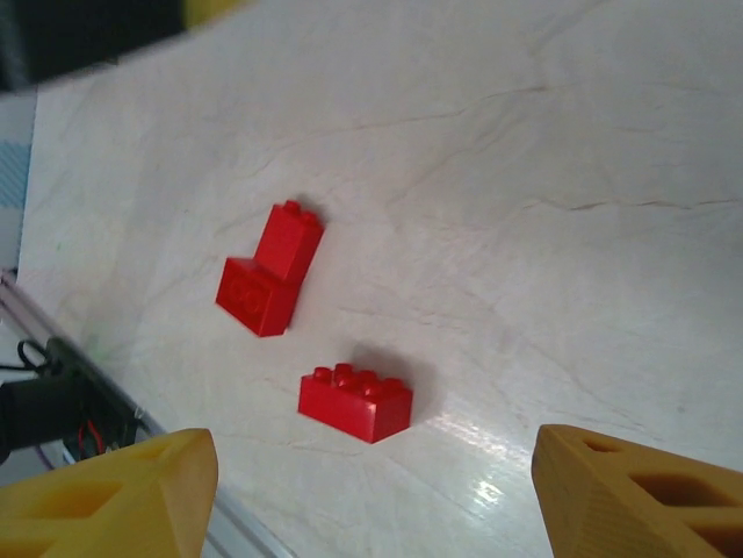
What's the real length of the single brick, longest dimension in inches? No need to be exact.
Answer:
My estimate is 2 inches.
Where along the depth axis is the single brick, counting from the camera in inches? No need to be exact.
Answer:
It's about 8 inches away.
Does the single brick measure less than 0.7 inches from side to side?
Answer:
nope
